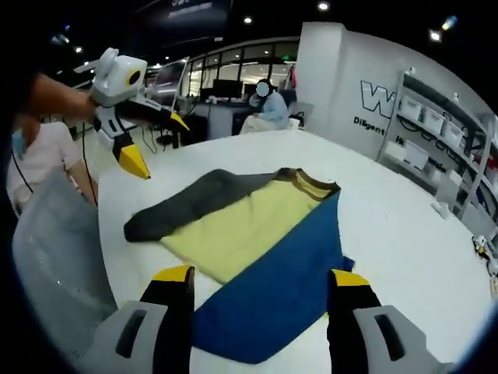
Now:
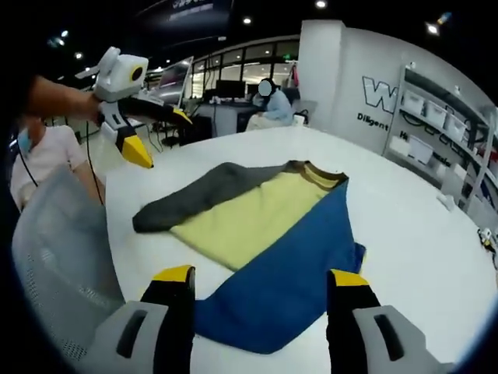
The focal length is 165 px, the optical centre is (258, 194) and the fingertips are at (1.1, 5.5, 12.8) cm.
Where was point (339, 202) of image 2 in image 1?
[330, 214]
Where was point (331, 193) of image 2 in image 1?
[322, 203]
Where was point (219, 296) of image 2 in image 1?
[208, 308]
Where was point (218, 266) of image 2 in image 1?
[207, 279]
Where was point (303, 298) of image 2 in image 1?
[293, 310]
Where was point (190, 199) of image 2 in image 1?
[180, 208]
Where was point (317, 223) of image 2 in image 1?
[307, 234]
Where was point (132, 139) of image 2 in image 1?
[129, 149]
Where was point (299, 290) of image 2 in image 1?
[288, 302]
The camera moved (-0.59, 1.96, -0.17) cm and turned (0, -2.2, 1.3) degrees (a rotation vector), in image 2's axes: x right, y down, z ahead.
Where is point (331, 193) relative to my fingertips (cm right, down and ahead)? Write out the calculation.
Same point in image 1: (322, 203)
Lens distortion: small
Without the rotation = (322, 203) rotated by (0, 2.2, -1.3) degrees = (330, 202)
Shift in y = 202 - 193 = 9 px, too small to triangulate
Depth: about 31.4 cm
Right of the camera: about 14.9 cm
Down from the camera: about -0.2 cm
Offset = (right, down, depth) - fingertips = (14.9, -0.2, 31.4) - (1.1, 5.5, 12.8) = (13.8, -5.7, 18.6) cm
Is that point where the fingertips would close? no
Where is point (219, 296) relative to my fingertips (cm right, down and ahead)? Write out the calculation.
Same point in image 1: (208, 308)
Lens distortion: too large to triangulate
Depth: about 15.9 cm
Right of the camera: about -4.5 cm
Down from the camera: about 11.6 cm
Offset = (right, down, depth) - fingertips = (-4.5, 11.6, 15.9) - (1.1, 5.5, 12.8) = (-5.6, 6.1, 3.1) cm
Is that point where the fingertips would close? no
